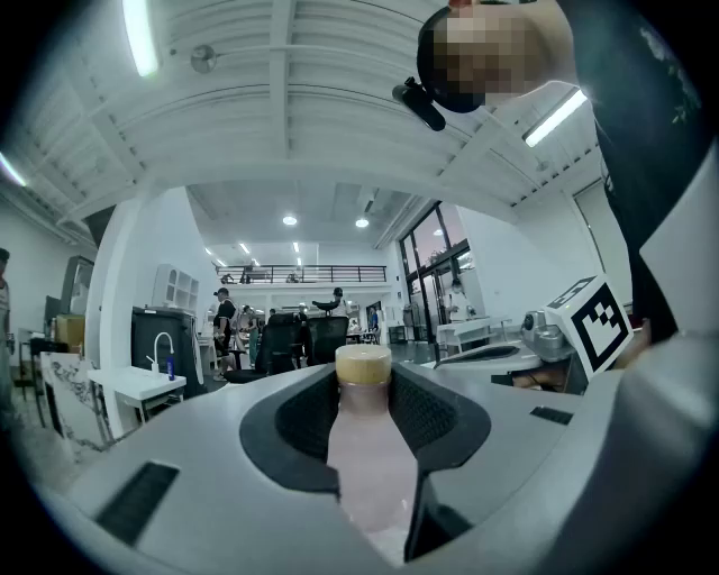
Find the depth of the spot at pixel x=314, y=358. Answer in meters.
It's 1.833 meters away.
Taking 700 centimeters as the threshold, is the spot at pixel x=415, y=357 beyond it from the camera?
No
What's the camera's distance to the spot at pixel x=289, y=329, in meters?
It's roughly 1.857 meters from the lens.
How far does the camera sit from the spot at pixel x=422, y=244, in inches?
232.1 inches or so.
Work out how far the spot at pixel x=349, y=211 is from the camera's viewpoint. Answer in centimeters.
638.9 centimeters, roughly.
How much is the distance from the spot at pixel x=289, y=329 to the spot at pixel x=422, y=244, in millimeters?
5477 millimeters
